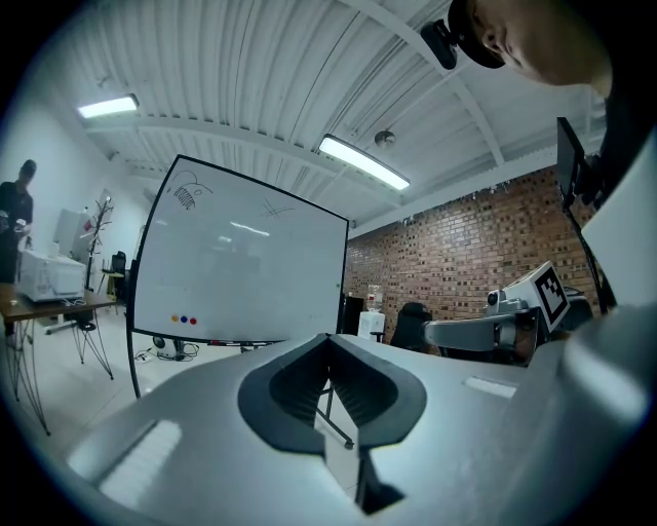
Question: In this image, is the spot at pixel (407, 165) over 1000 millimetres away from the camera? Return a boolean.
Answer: True

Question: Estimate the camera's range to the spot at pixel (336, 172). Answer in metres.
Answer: 2.018 metres.

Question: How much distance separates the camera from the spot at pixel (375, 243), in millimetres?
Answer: 3075 millimetres.

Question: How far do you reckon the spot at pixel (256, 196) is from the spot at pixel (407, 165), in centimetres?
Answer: 210.5 centimetres.

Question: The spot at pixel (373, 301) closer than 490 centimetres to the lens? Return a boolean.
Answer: True

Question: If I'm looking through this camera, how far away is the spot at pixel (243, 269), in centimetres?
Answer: 73.8 centimetres.

